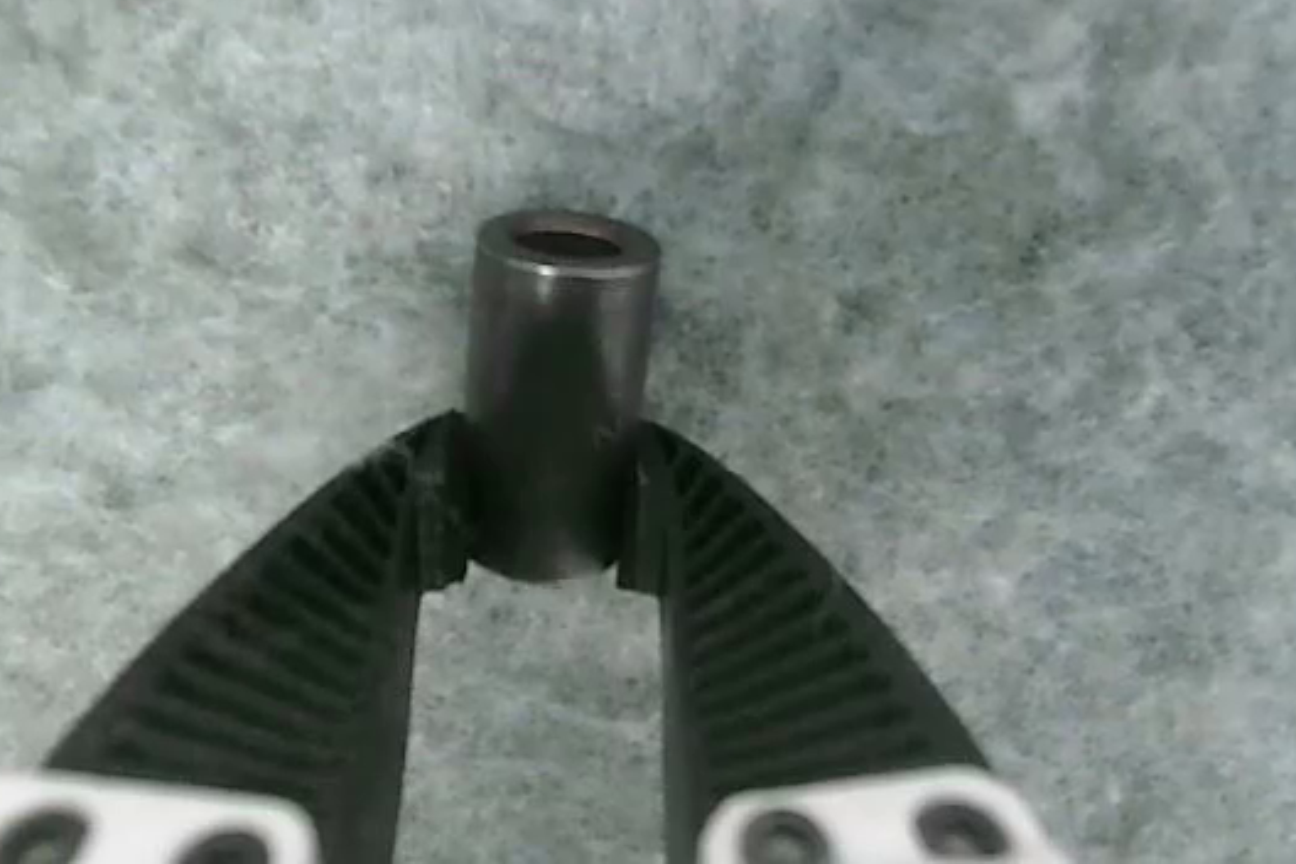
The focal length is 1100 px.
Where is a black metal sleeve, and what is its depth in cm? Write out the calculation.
Pixel: (555, 347)
Endpoints: (542, 579), (570, 209)
Size in pixels = √((570 - 542)² + (579 - 209)²) = 371 px
Physical size ≈ 3.9 cm
Distance = focal length × physical size / size in pixels = 1100 × 3.9 / 371 = 11.6 cm
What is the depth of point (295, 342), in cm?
12.5
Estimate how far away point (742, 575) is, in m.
0.102
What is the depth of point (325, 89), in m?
0.119
